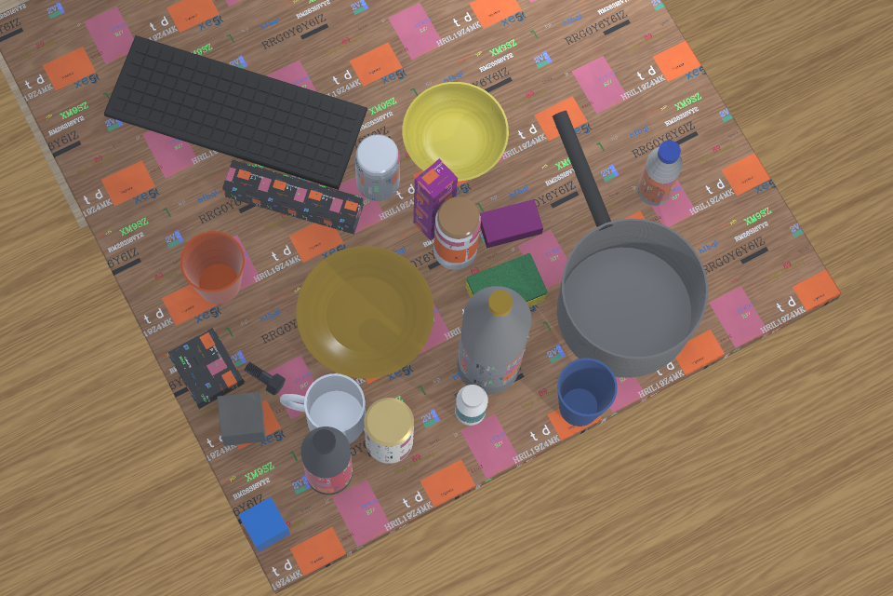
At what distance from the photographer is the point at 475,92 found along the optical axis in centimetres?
272.3

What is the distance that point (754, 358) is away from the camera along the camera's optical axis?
363.2 cm

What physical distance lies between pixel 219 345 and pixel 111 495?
101.5 centimetres

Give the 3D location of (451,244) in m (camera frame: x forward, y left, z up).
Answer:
(2.563, -0.007, 0.073)

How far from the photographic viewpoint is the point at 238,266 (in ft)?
8.609

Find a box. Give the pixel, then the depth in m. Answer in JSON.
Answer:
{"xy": [293, 196], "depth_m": 2.660}

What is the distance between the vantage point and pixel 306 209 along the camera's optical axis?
265.5cm

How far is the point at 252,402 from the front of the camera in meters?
2.554

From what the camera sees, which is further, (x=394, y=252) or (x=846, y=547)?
(x=846, y=547)

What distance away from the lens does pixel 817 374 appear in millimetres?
3626

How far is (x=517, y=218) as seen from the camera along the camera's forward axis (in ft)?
8.769

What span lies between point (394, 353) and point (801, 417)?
124.0 centimetres

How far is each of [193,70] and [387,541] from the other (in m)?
1.134

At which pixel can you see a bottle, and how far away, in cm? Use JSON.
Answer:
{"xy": [471, 404], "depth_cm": 253.0}

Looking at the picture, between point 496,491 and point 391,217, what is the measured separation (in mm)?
991

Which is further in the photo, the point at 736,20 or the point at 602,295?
the point at 736,20

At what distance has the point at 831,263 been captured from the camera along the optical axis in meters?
3.692

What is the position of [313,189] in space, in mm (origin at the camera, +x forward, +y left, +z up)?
(2664, 188, 154)

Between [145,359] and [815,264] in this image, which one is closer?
[815,264]
